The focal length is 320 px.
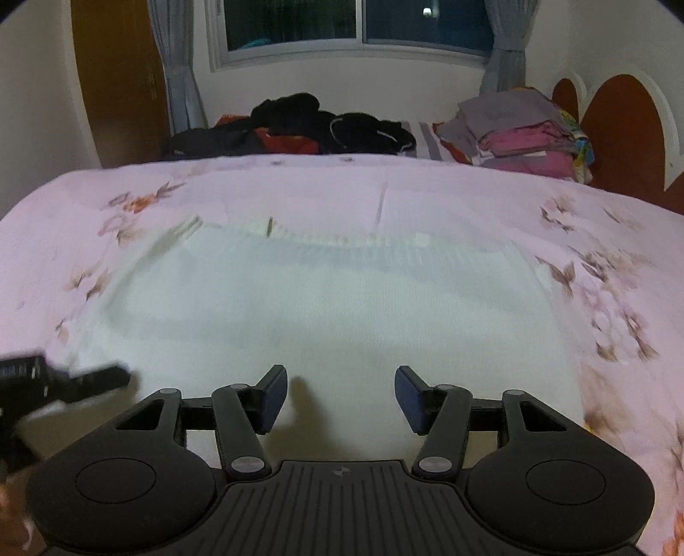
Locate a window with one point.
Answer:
(359, 21)

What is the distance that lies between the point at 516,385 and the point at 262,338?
176 mm

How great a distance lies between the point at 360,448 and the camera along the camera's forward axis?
0.161m

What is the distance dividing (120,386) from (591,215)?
22.09 inches

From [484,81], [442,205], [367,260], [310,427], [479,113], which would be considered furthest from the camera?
[484,81]

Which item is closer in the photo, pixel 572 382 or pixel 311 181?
pixel 572 382

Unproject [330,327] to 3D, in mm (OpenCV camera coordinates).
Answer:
(-8, 22, 222)

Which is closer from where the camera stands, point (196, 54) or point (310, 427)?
point (310, 427)

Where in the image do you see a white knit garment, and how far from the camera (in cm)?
[324,308], 23.4 cm

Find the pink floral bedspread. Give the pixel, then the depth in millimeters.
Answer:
[427,192], 361 millimeters

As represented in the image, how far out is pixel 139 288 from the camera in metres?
0.254

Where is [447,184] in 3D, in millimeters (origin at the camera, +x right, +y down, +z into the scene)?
(135, -142, 377)

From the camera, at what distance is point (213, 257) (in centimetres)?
28.0

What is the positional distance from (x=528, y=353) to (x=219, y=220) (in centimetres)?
32.1

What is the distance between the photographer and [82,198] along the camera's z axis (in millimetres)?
417

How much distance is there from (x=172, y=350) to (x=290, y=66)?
6.090 feet

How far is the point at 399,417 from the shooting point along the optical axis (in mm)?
174

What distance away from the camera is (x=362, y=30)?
1.322 m

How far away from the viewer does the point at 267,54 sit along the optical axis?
1439 mm

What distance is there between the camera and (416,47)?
1.345 m
